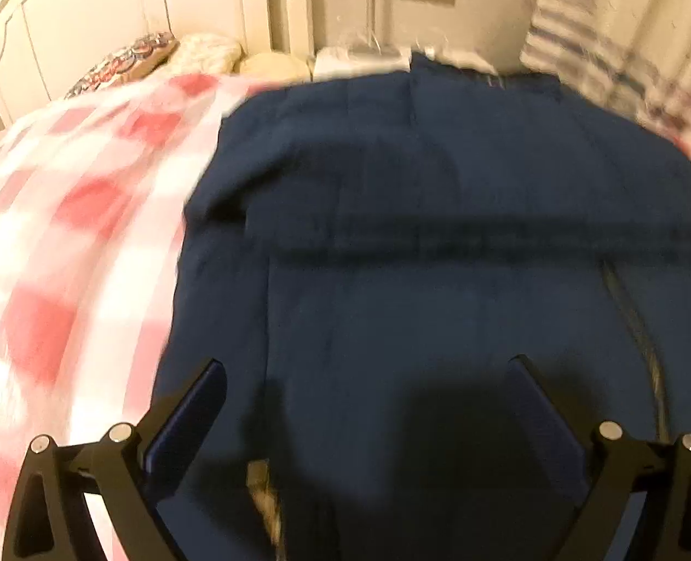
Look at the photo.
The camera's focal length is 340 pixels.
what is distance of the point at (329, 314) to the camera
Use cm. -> around 16.0 centimetres
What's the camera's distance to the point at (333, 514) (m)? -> around 0.109 metres
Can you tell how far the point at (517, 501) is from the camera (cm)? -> around 10.2 centimetres
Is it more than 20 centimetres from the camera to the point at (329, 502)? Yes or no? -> no
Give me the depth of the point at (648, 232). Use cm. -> around 15.8 centimetres
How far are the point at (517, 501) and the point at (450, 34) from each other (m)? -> around 1.176 metres
